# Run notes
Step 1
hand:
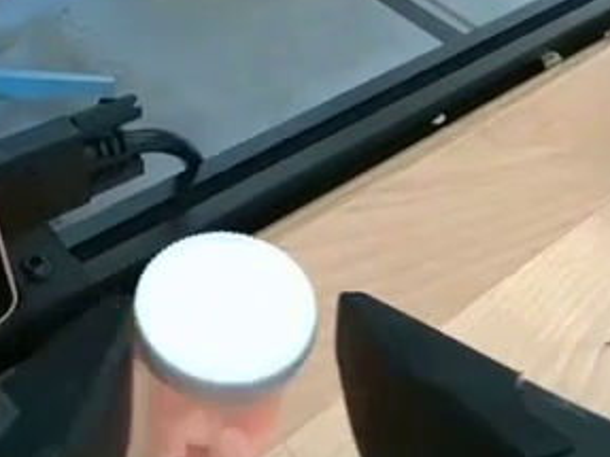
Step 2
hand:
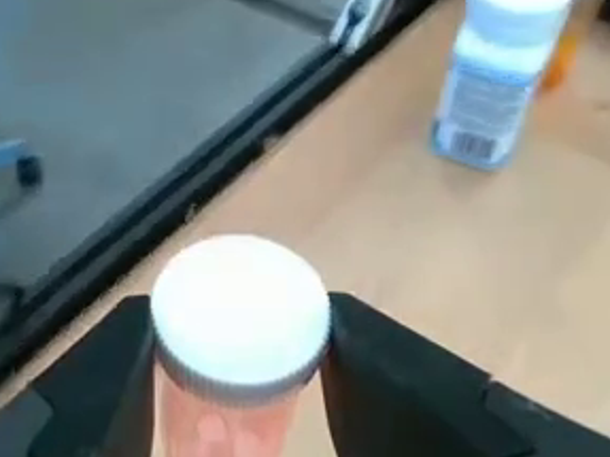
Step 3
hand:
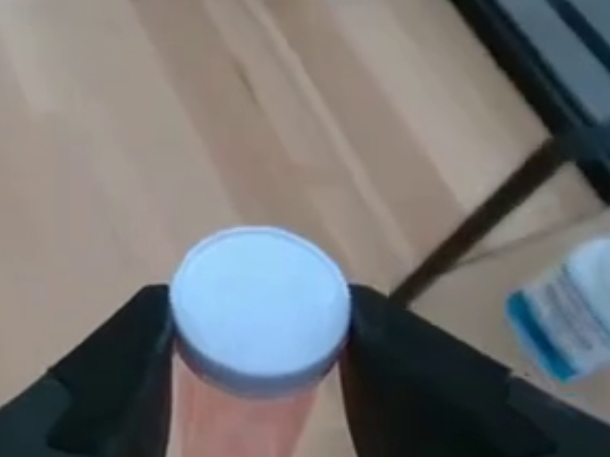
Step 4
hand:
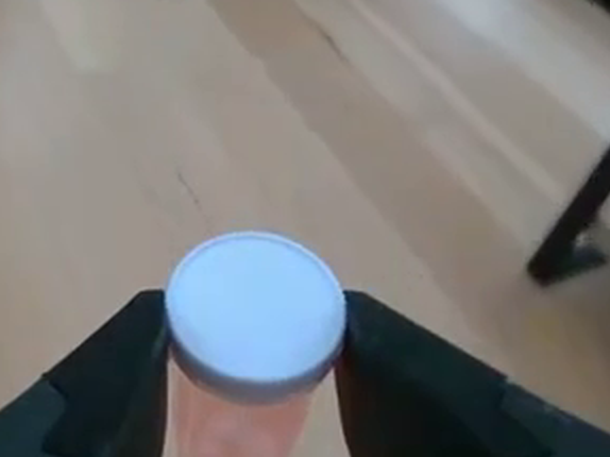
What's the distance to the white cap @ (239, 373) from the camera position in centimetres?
Somewhere near 9.4 cm.

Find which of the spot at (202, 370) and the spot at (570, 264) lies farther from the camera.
The spot at (570, 264) is further away.

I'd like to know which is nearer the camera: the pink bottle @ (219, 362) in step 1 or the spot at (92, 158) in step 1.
Looks like the pink bottle @ (219, 362) in step 1.

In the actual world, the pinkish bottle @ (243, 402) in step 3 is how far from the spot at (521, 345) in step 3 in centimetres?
It's about 30.0 cm.

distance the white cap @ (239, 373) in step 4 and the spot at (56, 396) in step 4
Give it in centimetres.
3.1 cm or so.

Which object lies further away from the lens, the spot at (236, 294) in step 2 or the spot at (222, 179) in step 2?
the spot at (222, 179) in step 2

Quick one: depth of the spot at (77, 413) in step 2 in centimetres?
That's 6.5 cm.

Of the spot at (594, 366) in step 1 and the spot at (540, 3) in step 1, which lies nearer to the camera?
The spot at (594, 366) in step 1 is nearer.

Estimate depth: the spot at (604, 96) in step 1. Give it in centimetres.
About 25.3 cm from the camera.

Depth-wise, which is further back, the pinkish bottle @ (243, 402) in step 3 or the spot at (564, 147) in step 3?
The spot at (564, 147) in step 3, by depth.

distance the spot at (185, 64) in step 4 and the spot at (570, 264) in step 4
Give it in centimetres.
I get 21.1 cm.

